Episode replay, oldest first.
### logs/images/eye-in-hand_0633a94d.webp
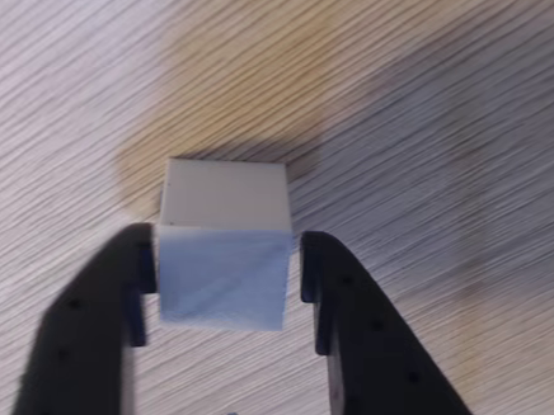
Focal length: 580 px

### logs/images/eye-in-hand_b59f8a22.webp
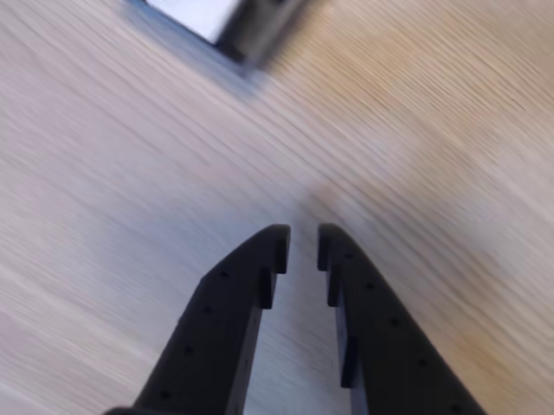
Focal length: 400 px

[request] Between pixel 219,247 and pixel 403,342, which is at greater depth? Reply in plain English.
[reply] Pixel 219,247 is more distant.
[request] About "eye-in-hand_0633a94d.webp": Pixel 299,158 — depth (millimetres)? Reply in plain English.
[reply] I'd say 142 millimetres.
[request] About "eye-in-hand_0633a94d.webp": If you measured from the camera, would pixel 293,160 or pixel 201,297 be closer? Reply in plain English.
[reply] Pixel 201,297, by the look of it.
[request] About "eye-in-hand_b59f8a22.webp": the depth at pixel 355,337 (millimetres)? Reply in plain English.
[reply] About 80 millimetres from the camera.
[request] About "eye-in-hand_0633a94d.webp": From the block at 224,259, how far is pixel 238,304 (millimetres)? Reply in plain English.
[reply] Straight line: 12 millimetres.
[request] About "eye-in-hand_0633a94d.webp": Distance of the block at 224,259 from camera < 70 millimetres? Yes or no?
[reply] no
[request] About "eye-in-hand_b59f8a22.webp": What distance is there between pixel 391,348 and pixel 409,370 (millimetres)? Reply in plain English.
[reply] My estimate is 7 millimetres.
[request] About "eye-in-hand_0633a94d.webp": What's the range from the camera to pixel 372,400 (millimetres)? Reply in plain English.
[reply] 81 millimetres.
